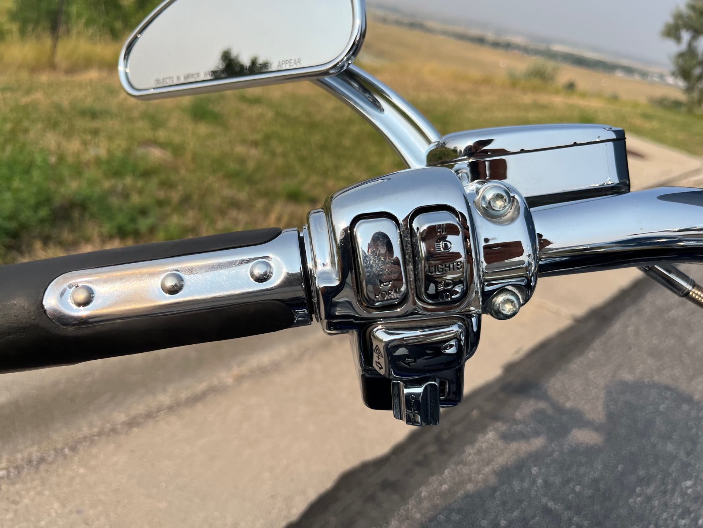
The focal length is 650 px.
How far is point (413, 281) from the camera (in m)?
0.208
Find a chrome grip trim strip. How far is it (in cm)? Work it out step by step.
Pixel: (195, 288)
Endpoints: (44, 300), (301, 271)
Size in the image = √((301 - 44)² + (300 - 271)²) = 259 px
Real size ≈ 8.7 cm
Distance = focal length × real size / size in the image = 650 × 8.7 / 259 = 21.8 cm
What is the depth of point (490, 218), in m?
0.213
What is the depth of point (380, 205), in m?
0.205
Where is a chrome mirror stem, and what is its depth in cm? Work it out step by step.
Pixel: (385, 113)
Endpoints: (337, 74), (427, 148)
Size in the image = √((427 - 337)² + (148 - 74)²) = 117 px
Real size ≈ 5.6 cm
Distance = focal length × real size / size in the image = 650 × 5.6 / 117 = 31.1 cm
